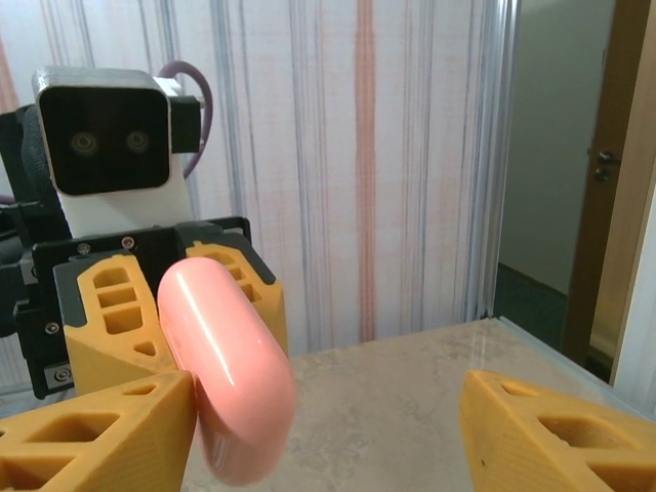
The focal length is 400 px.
larger camera distance point <95, 362> or point <273, 113> - point <273, 113>
estimated depth of point <83, 231> - 169 mm
point <487, 131> depth - 741 mm
point <250, 78> distance from viewpoint - 625 mm
camera range to point <271, 362> - 93 mm
camera depth of point <615, 129> - 1497 mm
dist point <487, 131> to point <250, 78> - 434 mm
